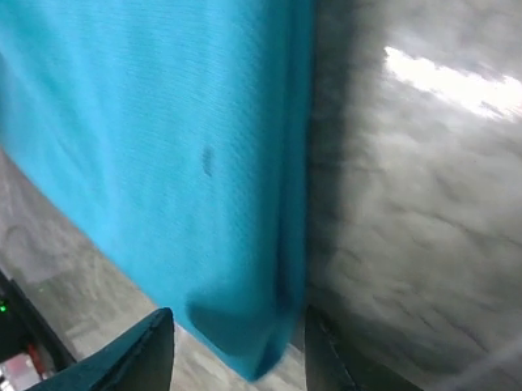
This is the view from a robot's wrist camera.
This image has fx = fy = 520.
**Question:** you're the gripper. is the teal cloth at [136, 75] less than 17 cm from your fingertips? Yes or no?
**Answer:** yes

